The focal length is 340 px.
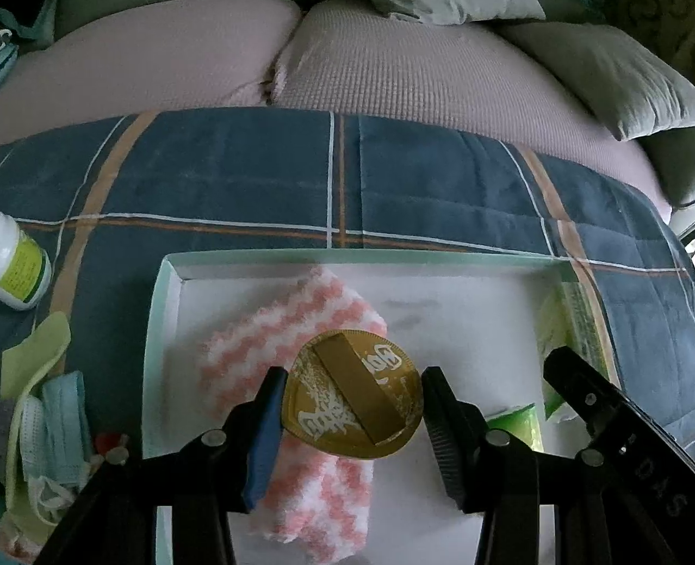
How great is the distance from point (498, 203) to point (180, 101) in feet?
1.236

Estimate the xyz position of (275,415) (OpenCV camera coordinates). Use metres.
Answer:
(-0.022, 0.041, 0.095)

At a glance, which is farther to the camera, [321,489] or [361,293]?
[361,293]

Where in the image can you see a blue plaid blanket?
(244, 177)

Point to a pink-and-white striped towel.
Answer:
[293, 346]

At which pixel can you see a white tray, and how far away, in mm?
(353, 261), 207 mm

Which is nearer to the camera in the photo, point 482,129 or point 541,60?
point 482,129

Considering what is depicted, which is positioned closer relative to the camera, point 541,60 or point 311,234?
point 311,234

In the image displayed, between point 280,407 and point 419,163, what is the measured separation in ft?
0.837

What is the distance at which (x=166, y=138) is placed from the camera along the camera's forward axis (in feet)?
0.868

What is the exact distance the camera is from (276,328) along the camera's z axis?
17.6 cm

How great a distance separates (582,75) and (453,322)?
1.891 feet

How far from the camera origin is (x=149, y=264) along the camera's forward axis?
20.8 cm

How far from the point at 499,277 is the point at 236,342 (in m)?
0.193

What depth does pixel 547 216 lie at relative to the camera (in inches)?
11.25

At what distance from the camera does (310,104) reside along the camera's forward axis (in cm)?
35.0

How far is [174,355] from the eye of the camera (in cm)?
18.4

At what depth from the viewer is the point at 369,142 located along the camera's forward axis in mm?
293

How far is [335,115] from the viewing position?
1.016 feet

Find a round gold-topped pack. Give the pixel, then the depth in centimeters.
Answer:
[351,395], 10.7 centimeters

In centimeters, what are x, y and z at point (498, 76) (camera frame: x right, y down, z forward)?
(23.8, -32.9, 41.6)
